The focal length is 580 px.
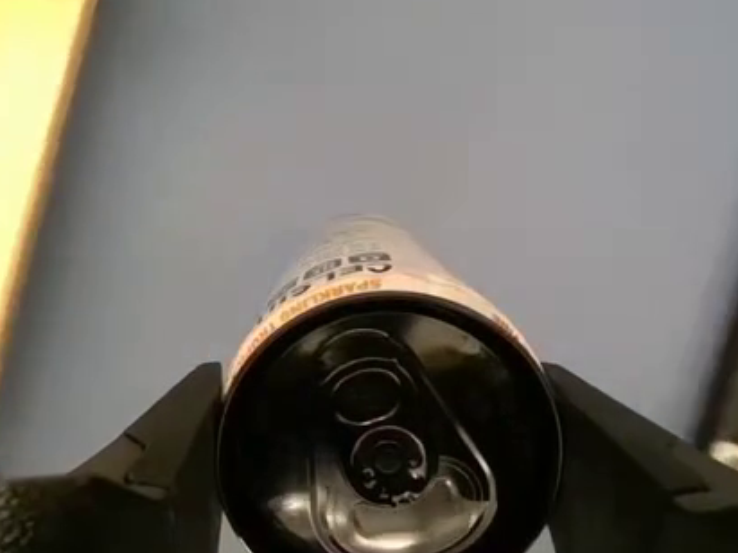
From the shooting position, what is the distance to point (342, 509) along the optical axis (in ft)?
0.280

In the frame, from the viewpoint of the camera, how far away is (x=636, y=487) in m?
0.076

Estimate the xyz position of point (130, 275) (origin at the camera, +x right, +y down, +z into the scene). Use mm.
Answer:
(-113, 0, 268)

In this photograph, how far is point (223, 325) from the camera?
27.4 cm

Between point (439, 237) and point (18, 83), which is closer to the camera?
point (18, 83)

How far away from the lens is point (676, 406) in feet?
1.006

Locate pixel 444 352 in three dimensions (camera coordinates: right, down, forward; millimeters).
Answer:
(11, 11, 86)

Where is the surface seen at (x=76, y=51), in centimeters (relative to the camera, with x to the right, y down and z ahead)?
(-12.1, -9.3, 23.4)

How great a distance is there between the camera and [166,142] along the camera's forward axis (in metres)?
0.270

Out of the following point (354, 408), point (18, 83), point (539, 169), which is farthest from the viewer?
point (539, 169)

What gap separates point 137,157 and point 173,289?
0.064 m

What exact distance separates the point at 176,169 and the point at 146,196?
0.019 meters

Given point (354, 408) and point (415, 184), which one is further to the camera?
point (415, 184)

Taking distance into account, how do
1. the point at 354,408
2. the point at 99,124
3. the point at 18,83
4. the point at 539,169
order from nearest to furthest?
1. the point at 354,408
2. the point at 18,83
3. the point at 99,124
4. the point at 539,169

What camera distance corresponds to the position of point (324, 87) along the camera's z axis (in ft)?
0.920

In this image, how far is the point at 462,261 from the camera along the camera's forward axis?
291mm

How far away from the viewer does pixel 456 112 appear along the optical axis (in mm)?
290

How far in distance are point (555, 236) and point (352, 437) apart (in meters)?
0.236

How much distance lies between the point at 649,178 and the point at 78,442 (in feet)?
1.014

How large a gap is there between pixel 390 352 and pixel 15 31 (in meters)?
0.233

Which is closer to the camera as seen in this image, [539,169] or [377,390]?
[377,390]

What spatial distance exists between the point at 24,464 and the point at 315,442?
243 millimetres

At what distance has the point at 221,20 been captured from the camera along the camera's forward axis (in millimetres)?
273
